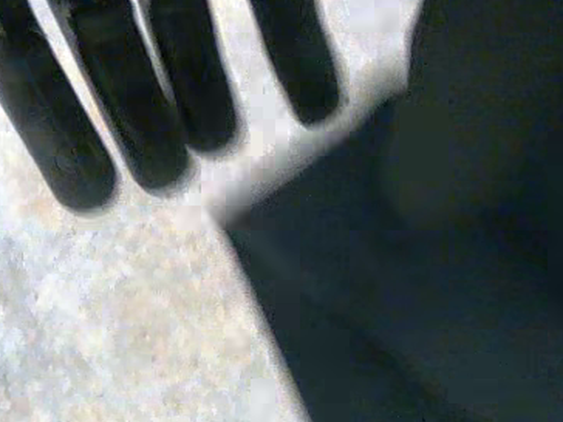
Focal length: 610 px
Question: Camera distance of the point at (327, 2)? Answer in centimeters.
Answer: 52.2 cm

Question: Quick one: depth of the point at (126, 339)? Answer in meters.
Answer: 0.512 m

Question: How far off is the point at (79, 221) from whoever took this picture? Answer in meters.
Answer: 0.516 m

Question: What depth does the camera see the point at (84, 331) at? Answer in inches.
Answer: 20.2 in

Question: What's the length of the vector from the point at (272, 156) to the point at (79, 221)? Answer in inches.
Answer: 6.9 in

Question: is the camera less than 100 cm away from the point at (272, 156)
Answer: yes

